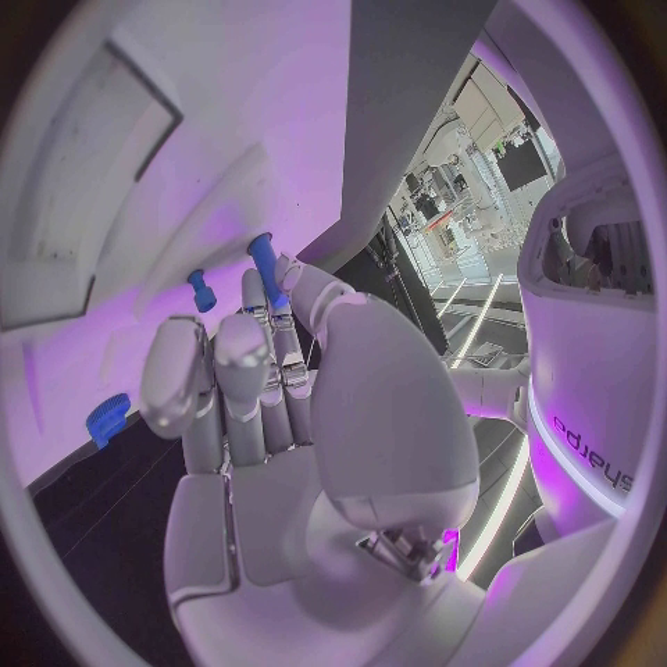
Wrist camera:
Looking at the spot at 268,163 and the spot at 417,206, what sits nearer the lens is the spot at 268,163.
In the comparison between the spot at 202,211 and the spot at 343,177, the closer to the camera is the spot at 202,211.
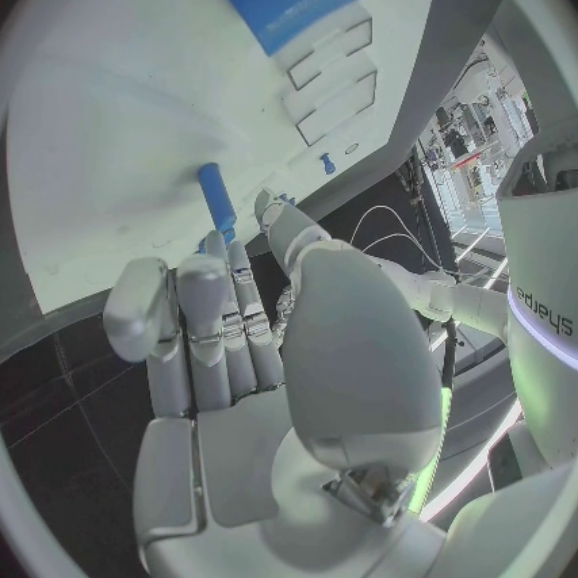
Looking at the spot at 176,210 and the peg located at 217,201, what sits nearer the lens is the peg located at 217,201.
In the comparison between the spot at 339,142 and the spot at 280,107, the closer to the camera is the spot at 280,107.
